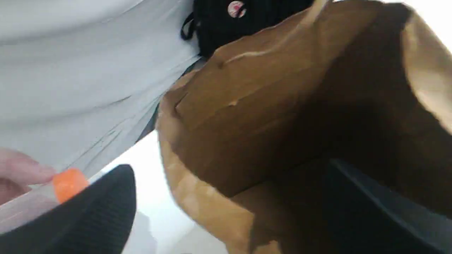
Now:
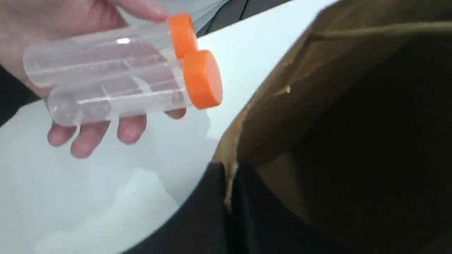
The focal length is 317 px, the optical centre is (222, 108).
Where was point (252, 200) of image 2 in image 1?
on the gripper
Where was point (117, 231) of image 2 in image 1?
out of view
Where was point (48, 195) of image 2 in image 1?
out of view
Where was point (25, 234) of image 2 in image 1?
out of view
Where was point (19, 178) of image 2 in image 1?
out of view
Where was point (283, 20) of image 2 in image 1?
hidden
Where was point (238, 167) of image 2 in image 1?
on the gripper
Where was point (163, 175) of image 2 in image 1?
out of view
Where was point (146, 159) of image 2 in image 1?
out of view
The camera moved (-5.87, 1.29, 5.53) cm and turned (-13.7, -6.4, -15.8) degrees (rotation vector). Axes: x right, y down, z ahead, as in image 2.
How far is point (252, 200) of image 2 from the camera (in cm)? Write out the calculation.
In image 1: it moves with the camera, so can't triangulate
Depth ~ 8.6 cm
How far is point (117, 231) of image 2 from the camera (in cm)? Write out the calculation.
In image 1: out of view, so can't triangulate
Depth ~ 36.5 cm
